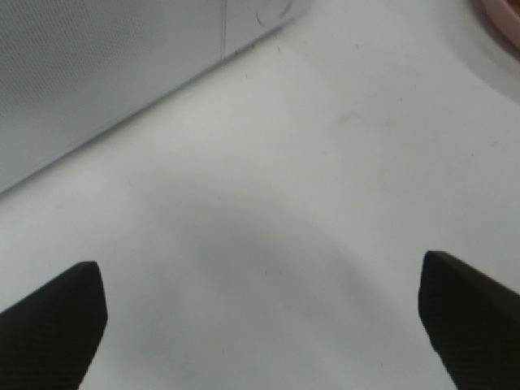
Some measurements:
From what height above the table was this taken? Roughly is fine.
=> 25 cm.
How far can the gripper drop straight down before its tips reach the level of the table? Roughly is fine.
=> 13 cm.
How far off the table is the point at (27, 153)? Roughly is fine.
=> 5 cm.
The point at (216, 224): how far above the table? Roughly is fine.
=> 0 cm.
